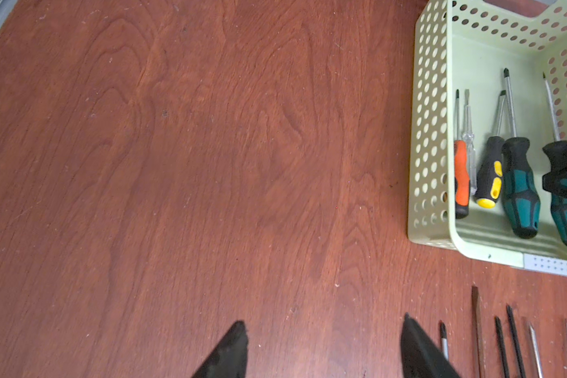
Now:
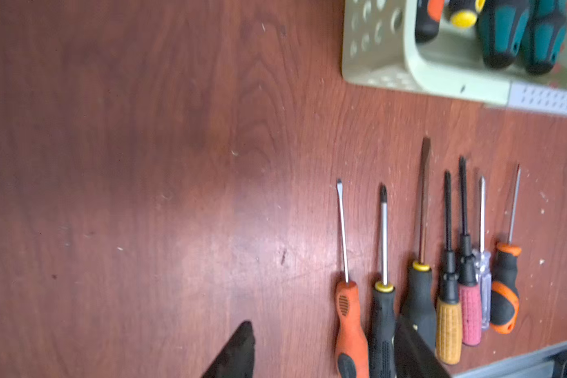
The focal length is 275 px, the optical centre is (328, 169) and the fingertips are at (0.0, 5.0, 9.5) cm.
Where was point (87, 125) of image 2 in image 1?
[260, 259]
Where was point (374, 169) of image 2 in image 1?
[434, 308]
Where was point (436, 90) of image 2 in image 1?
[469, 255]
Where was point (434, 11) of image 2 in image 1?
[461, 199]
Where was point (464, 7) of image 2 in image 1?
[484, 196]
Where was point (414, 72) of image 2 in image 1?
[453, 239]
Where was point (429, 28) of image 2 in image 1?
[462, 210]
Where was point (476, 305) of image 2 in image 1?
out of view
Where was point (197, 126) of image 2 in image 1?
[317, 265]
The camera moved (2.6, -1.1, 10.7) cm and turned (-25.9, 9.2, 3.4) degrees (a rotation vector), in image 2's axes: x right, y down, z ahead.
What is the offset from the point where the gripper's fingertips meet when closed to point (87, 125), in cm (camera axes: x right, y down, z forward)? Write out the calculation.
In image 1: (260, 259)
Lens distortion: small
With the camera's turn undone = (260, 259) rotated by (25.9, -9.2, -3.4) degrees = (216, 138)
Parallax in x = 216 - 87 = 129 px
Pixels from centre = 216 - 328 = -112 px
Depth = (focal length · move right - pixels from centre · move ahead) / parallax = (275 · 2.6 - (-112) · 10.7) / 129 = (715 - (-1198.4)) / 129 = 1913.4 / 129 = 14.8 cm
Right of the camera = (x - centre x) · depth / focal length = (87 - 328) · 14.8 / 275 = -13.0 cm
Down from the camera = (y - centre y) · depth / focal length = (125 - 169) · 14.8 / 275 = -2.4 cm
From the fingertips = (right, down, depth) - fingertips = (-13.0, -2.4, 14.8) - (0.0, 5.0, 9.5) = (-13.0, -7.4, 5.3) cm
Would the fingertips close on that exact spot? no
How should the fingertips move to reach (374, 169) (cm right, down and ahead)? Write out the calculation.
In image 1: (434, 308)
Lens distortion: small
With the camera's turn undone = (434, 308) rotated by (25.9, -9.2, -3.4) degrees = (381, 166)
Parallax in x = 381 - 374 = 7 px, too small to triangulate
Depth by eye ≈ 21.4 cm
Right of the camera = (x - centre x) · depth / focal length = (374 - 328) · 21.4 / 275 = 3.6 cm
Down from the camera = (y - centre y) · depth / focal length = (169 - 169) · 21.4 / 275 = 0.0 cm
From the fingertips = (right, down, depth) - fingertips = (3.6, 0.0, 21.4) - (0.0, 5.0, 9.5) = (3.6, -5.0, 11.9) cm
Would the fingertips close on that exact spot? no
